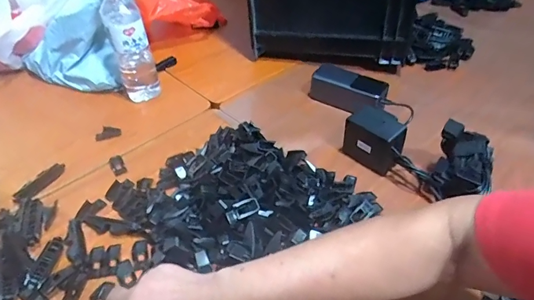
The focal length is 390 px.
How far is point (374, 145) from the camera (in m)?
0.549
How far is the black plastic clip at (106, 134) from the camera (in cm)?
64.7
